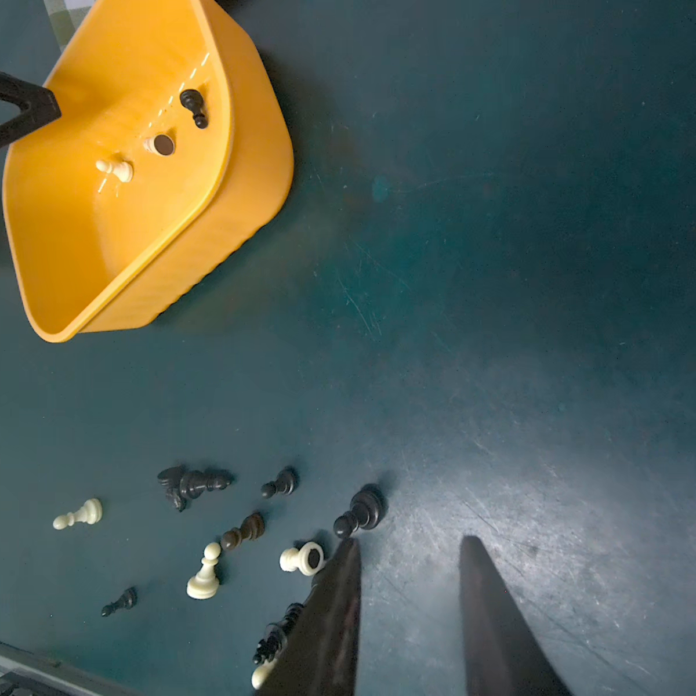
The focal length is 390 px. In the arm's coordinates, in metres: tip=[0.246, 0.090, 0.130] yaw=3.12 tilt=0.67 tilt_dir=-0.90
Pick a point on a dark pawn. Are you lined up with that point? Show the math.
Dark pawn: pixel (369, 508)
Going straight down, the gripper lands at: (506, 452)
Error right in the image ~ -0.080 m
Error up in the image ~ -0.039 m
Image right, in the arm's axes = (cos(yaw), sin(yaw)) = (cos(3.12), sin(3.12)) = (-1.000, 0.022)
Image up, in the arm's axes = (-sin(yaw), cos(yaw)) = (-0.022, -1.000)
Move = error right * image right + error up * image up = -0.080 * (-1.000, 0.022) + (-0.039) * (-0.022, -1.000) = (0.081, 0.037) m
New position = tip + move = (0.246, 0.090) + (0.081, 0.037) = (0.327, 0.127) m
Length of the move = sqrt(0.081**2 + 0.037**2) = 0.089 m
Lined up (within 0.02 m)? 0.089 >= 0.02, so no
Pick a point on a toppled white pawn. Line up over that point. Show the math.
Toppled white pawn: pixel (90, 513)
Going straight down, the gripper lands at: (506, 452)
Error right in the image ~ -0.387 m
Error up in the image ~ -0.095 m
Image right, in the arm's axes = (cos(yaw), sin(yaw)) = (cos(3.12), sin(3.12)) = (-1.000, 0.022)
Image up, in the arm's axes = (-sin(yaw), cos(yaw)) = (-0.022, -1.000)
Move = error right * image right + error up * image up = -0.387 * (-1.000, 0.022) + (-0.095) * (-0.022, -1.000) = (0.389, 0.086) m
New position = tip + move = (0.246, 0.090) + (0.389, 0.086) = (0.635, 0.176) m
Length of the move = sqrt(0.389**2 + 0.086**2) = 0.398 m
Already lined up (within 0.02 m)? 0.398 >= 0.02, so no
